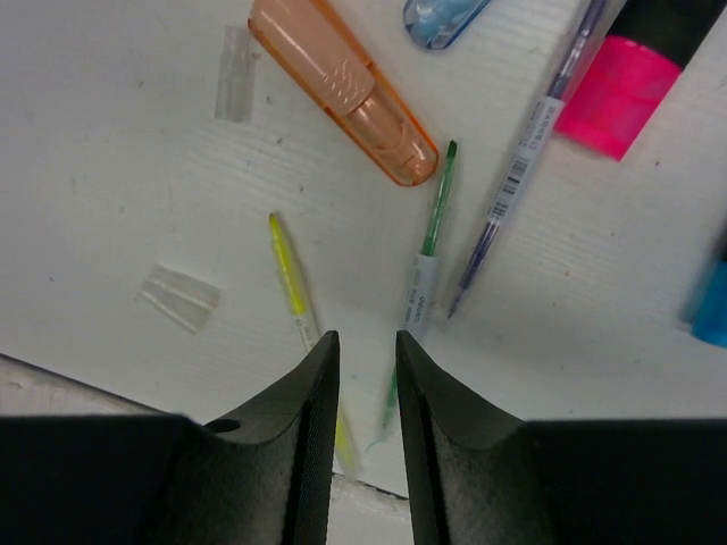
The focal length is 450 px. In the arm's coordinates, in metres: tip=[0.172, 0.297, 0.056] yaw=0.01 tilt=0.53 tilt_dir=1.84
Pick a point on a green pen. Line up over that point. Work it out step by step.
Green pen: pixel (420, 294)
Where the gripper would land: (386, 280)
Gap right in the image ≈ 0.015 m
Gap up in the image ≈ -0.004 m
Image right, in the arm's axes = (cos(yaw), sin(yaw)) = (cos(0.01), sin(0.01)) = (1.000, 0.010)
Image up, in the arm's axes = (-sin(yaw), cos(yaw)) = (-0.010, 1.000)
Move = gap right * image right + gap up * image up = 0.015 * (1.000, 0.010) + (-0.004) * (-0.010, 1.000) = (0.015, -0.004) m
New position = tip + move = (0.172, 0.297) + (0.015, -0.004) = (0.187, 0.293) m
Distance to move = sqrt(0.015^2 + (-0.004)^2) = 0.016 m
Lined up to begin with (within 0.02 m)? 0.016 < 0.02, so yes
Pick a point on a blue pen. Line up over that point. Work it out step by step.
Blue pen: pixel (546, 112)
Where the gripper would land: (386, 280)
Gap right in the image ≈ 0.057 m
Gap up in the image ≈ 0.068 m
Image right, in the arm's axes = (cos(yaw), sin(yaw)) = (cos(0.01), sin(0.01)) = (1.000, 0.010)
Image up, in the arm's axes = (-sin(yaw), cos(yaw)) = (-0.010, 1.000)
Move = gap right * image right + gap up * image up = 0.057 * (1.000, 0.010) + 0.068 * (-0.010, 1.000) = (0.056, 0.069) m
New position = tip + move = (0.172, 0.297) + (0.056, 0.069) = (0.228, 0.366) m
Distance to move = sqrt(0.056^2 + 0.069^2) = 0.089 m
Lined up to begin with (within 0.02 m)? 0.089 >= 0.02, so no
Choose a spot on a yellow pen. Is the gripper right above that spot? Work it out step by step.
Yellow pen: pixel (291, 278)
Where the gripper would land: (386, 280)
Gap right in the image ≈ -0.042 m
Gap up in the image ≈ -0.001 m
Image right, in the arm's axes = (cos(yaw), sin(yaw)) = (cos(0.01), sin(0.01)) = (1.000, 0.010)
Image up, in the arm's axes = (-sin(yaw), cos(yaw)) = (-0.010, 1.000)
Move = gap right * image right + gap up * image up = -0.042 * (1.000, 0.010) + (-0.001) * (-0.010, 1.000) = (-0.042, -0.001) m
New position = tip + move = (0.172, 0.297) + (-0.042, -0.001) = (0.130, 0.296) m
Distance to move = sqrt((-0.042)^2 + (-0.001)^2) = 0.042 m
Lined up (within 0.02 m)? 0.042 >= 0.02, so no
